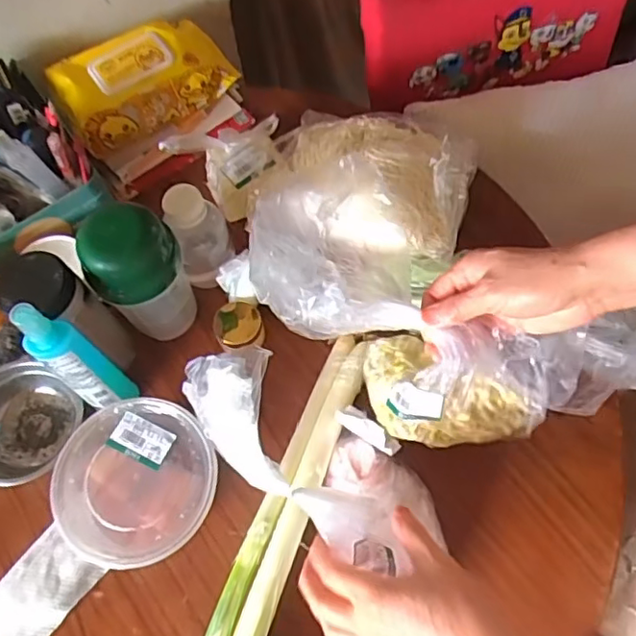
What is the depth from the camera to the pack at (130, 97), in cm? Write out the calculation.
Edge pixels: (66, 117), (218, 48)
Physical size across the view ≈ 21.2 cm
Apparent size = √((218 - 66)² + (117 - 48)²) = 167 px
Focal length ≈ 600 px
Depth = focal length · physical size / apparent size = 600 · 21.2 / 167 = 76.2 cm
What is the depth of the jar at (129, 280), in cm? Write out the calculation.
Edge pixels: (116, 202), (160, 341)
Physical size across the view ≈ 14.3 cm
Apparent size = √((160 - 116)² + (341 - 202)²) = 146 px
Depth = focal length · physical size / apparent size = 600 · 14.3 / 146 = 58.8 cm
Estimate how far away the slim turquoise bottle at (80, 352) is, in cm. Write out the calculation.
Edge pixels: (12, 307), (123, 400)
Physical size across the view ≈ 13.1 cm
Apparent size = √((123 - 12)² + (400 - 307)²) = 145 px
Depth = focal length · physical size / apparent size = 600 · 13.1 / 145 = 54.2 cm
